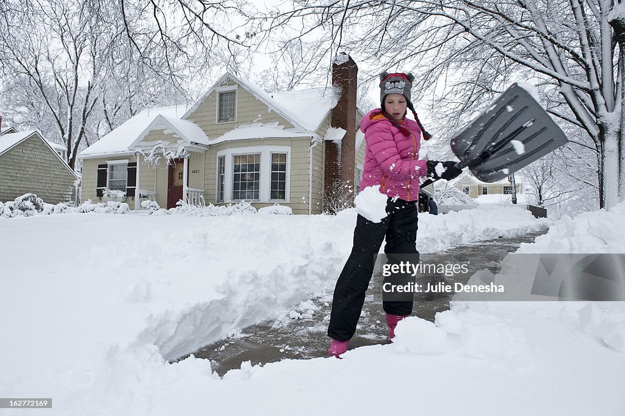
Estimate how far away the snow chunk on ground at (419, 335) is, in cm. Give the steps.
Edge pixels: (391, 340), (447, 340)
Actual size ≈ 28.6 cm
Size in the image = 447 - 391 = 56 px
Focal length ≈ 390 px
Depth = focal length × actual size / size in the image = 390 × 28.6 / 56 = 199.2 cm
